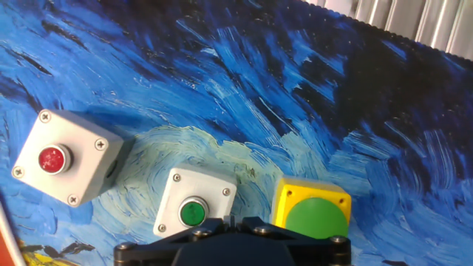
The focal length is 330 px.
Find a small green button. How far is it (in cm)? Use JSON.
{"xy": [194, 205], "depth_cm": 32.2}
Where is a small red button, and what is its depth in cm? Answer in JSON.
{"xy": [66, 158], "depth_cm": 31.1}
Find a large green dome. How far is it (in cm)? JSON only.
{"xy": [314, 216], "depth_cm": 32.1}
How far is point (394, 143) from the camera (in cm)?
40.4
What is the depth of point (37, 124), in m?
0.323
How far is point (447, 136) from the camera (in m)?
0.404
